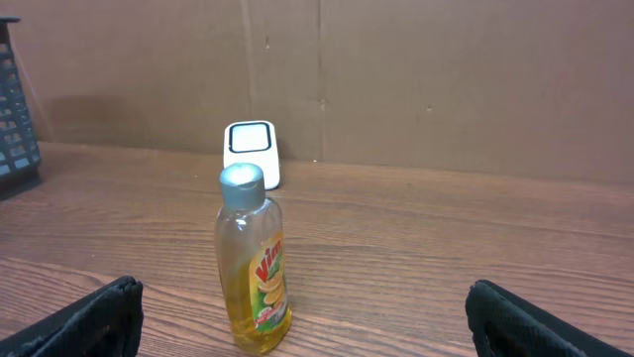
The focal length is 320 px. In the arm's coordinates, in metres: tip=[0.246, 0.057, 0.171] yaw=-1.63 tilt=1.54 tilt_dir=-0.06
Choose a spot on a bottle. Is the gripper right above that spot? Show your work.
Bottle: at (250, 238)
Where the gripper would land: below the image
Offset right in the image ≈ -0.049 m
Offset up in the image ≈ 0.119 m
Image right, in the arm's axes = (cos(yaw), sin(yaw)) = (cos(-1.63), sin(-1.63)) = (-0.059, -0.998)
Image up, in the arm's axes = (-sin(yaw), cos(yaw)) = (0.998, -0.059)
Move = offset right × image right + offset up × image up = -0.049 × (-0.059, -0.998) + 0.119 × (0.998, -0.059) = (0.122, 0.042) m
Goal = tip + move = (0.246, 0.057) + (0.122, 0.042) = (0.368, 0.099) m
Length of the move = √(0.122² + 0.042²) = 0.129 m
Lined up (within 0.02 m)? 0.129 ≥ 0.02, so no
